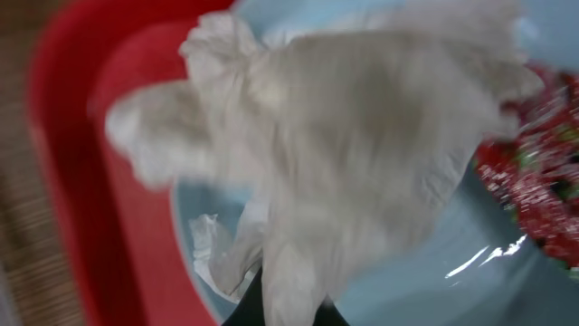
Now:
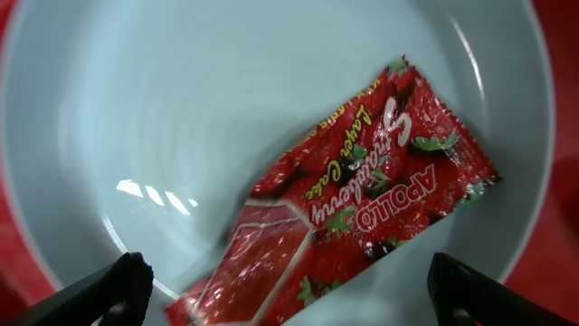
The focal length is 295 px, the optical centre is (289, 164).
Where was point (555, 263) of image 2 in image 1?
out of view
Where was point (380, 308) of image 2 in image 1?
out of view
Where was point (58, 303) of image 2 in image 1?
on the gripper
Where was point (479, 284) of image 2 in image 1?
on the gripper
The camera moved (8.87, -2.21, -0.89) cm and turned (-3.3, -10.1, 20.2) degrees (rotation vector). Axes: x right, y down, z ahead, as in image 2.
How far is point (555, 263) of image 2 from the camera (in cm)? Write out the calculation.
Match in image 1: out of view, so can't triangulate
Estimated depth ~ 12.0 cm
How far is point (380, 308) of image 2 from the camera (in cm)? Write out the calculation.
Match in image 1: out of view, so can't triangulate
Estimated depth ~ 12.1 cm
